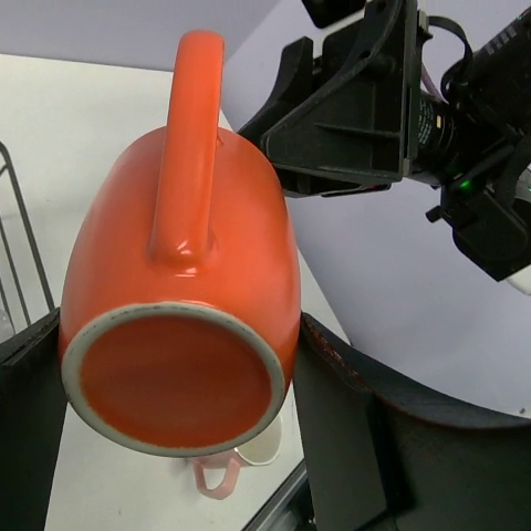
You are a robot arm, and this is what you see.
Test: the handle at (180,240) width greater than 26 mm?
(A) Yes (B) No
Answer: (B) No
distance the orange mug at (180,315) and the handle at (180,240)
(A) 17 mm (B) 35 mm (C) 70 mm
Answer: (A) 17 mm
